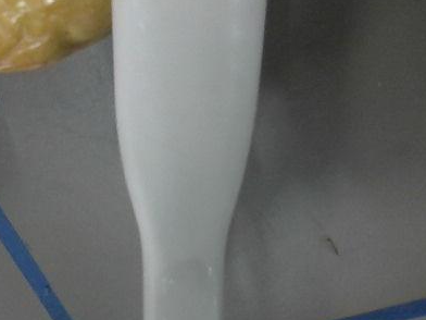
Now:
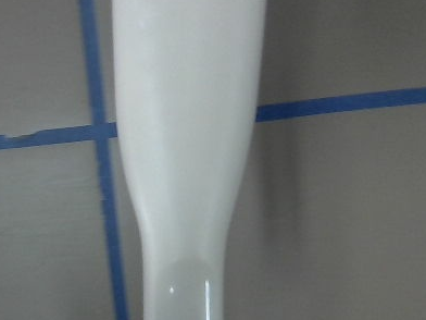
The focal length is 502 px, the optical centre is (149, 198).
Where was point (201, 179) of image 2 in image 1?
moved
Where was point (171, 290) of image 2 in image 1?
moved
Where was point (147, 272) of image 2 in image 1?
moved
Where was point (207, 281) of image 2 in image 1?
moved
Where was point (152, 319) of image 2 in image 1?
moved
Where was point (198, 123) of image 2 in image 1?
moved
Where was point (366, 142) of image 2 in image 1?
out of view
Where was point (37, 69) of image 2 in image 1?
out of view
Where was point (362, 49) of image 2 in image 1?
out of view
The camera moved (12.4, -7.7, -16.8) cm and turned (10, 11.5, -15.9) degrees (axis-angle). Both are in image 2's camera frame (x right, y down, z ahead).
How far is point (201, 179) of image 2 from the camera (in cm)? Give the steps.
Same point in image 1: it moved, so can't triangulate
Depth ≈ 14.3 cm
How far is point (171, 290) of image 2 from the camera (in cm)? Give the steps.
Same point in image 1: it moved, so can't triangulate
Depth ≈ 14.5 cm
